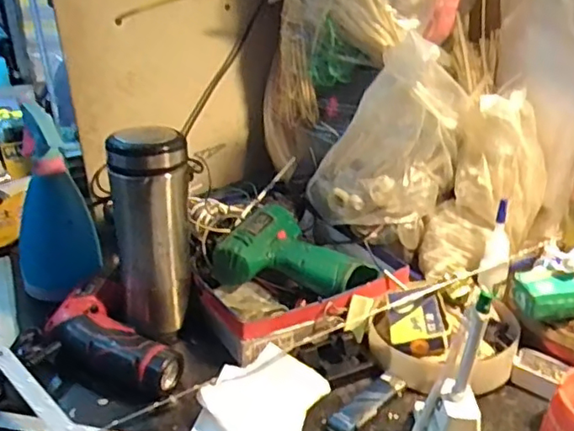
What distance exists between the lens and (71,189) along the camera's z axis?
62.9cm

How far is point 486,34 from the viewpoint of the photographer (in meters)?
0.685

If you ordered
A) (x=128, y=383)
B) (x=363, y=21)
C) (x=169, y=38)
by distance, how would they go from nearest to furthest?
(x=128, y=383) → (x=363, y=21) → (x=169, y=38)

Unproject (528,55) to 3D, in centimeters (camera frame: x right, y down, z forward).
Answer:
(25.3, -16.7, 62.0)

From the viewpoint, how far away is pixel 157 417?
0.490 meters

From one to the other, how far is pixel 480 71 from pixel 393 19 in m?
0.122

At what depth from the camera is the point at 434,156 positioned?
605 mm

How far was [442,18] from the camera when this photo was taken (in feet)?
2.180

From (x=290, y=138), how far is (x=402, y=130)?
0.778 ft

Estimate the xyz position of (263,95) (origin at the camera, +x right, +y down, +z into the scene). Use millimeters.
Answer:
(-33, -172, 847)

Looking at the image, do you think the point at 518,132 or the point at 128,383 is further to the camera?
the point at 518,132

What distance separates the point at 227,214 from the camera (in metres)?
0.654

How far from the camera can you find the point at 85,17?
2.197 feet

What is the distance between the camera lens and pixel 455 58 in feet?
2.273

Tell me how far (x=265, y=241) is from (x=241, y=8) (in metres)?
0.352

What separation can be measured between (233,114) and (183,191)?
1.008 ft

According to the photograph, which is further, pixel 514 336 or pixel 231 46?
pixel 231 46

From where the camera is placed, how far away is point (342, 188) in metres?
0.651

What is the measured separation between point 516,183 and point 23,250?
519mm

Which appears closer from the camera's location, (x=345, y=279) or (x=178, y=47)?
(x=345, y=279)

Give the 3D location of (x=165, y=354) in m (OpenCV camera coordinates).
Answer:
(-0.104, 0.119, 0.505)

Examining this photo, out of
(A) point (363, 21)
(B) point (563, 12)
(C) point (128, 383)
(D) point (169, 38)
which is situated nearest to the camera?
(C) point (128, 383)

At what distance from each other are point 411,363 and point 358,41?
1.200 feet
